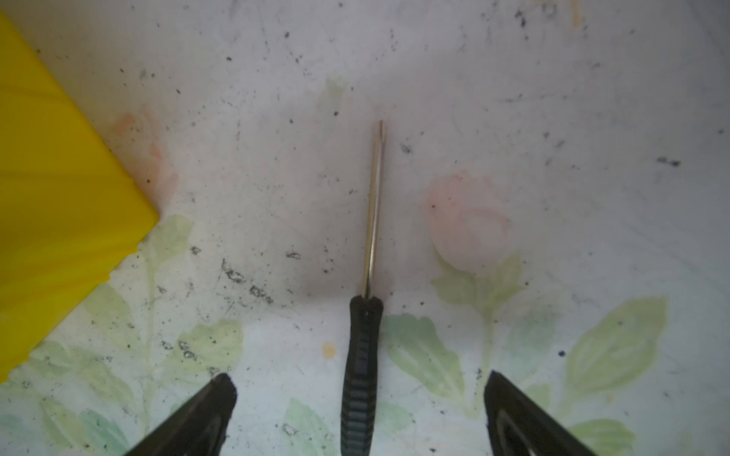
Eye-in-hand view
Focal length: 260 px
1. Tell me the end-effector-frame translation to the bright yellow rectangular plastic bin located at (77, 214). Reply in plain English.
You'd move 98 millimetres to the left, 54 millimetres up and 24 millimetres forward.
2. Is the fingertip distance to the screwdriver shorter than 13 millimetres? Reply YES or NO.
NO
